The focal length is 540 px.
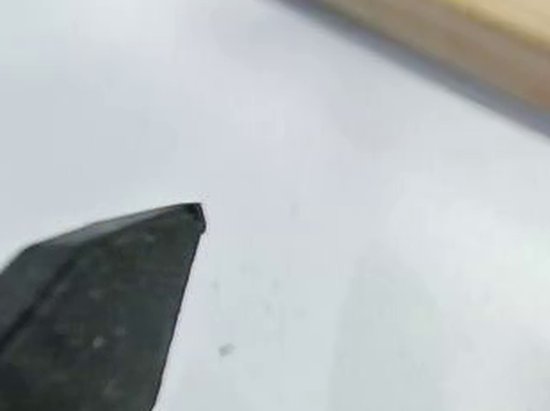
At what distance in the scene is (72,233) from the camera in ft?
0.250

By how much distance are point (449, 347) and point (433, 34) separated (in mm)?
104

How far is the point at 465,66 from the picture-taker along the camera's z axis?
171 mm

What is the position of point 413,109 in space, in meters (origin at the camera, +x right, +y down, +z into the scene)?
(0.047, -0.033, 0.177)

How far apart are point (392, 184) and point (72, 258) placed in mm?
111

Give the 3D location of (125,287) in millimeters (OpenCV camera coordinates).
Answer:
(-20, 11, 78)

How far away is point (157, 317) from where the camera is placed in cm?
8.6

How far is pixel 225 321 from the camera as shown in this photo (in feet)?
0.503

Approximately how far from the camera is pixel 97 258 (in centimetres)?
7.3

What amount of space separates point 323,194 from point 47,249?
10.5cm

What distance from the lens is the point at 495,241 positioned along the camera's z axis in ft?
0.463

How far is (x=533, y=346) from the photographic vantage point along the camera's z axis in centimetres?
12.4

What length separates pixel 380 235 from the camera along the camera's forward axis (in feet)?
0.504

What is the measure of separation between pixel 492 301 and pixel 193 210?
0.082 m

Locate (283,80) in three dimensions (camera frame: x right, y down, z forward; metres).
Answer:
(0.004, -0.047, 0.203)

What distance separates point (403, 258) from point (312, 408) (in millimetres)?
46

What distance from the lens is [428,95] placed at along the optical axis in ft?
0.589

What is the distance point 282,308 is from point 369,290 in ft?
0.080
